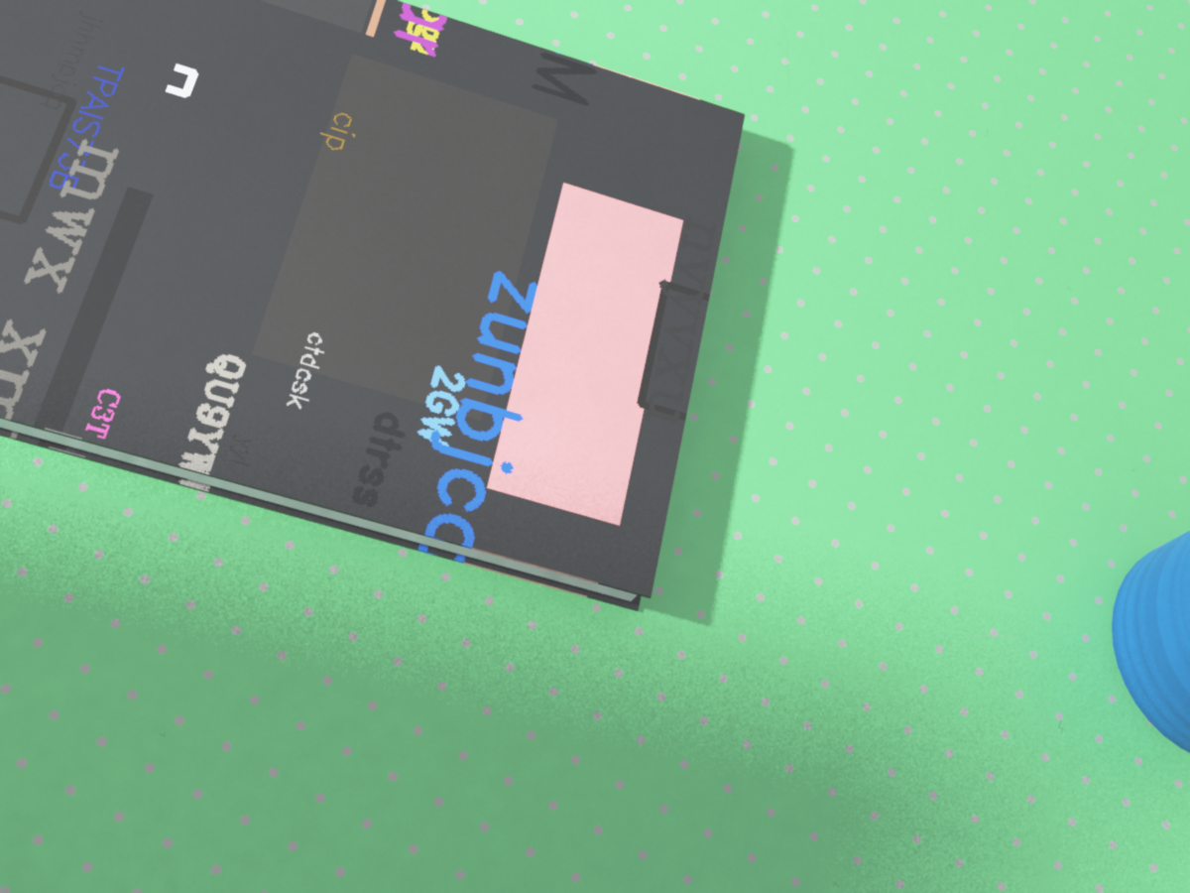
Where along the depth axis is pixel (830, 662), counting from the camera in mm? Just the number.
339
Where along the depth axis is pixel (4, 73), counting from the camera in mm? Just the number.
331
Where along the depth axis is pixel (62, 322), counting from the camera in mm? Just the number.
313
